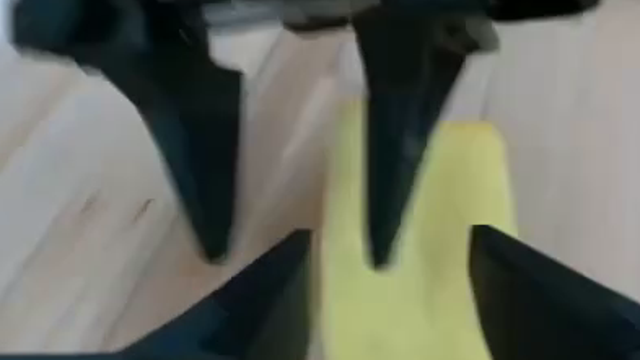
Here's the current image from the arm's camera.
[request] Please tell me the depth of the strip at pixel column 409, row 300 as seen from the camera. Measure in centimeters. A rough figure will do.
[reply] About 22 centimeters from the camera.
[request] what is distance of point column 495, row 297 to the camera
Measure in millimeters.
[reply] Around 89 millimeters.
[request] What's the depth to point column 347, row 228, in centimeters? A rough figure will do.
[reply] Estimated at 24 centimeters.
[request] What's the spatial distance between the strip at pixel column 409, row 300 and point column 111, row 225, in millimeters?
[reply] About 139 millimeters, straight-line.
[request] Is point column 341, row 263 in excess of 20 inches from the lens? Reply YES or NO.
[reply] NO
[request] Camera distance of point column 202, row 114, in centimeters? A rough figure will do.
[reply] Roughly 18 centimeters.
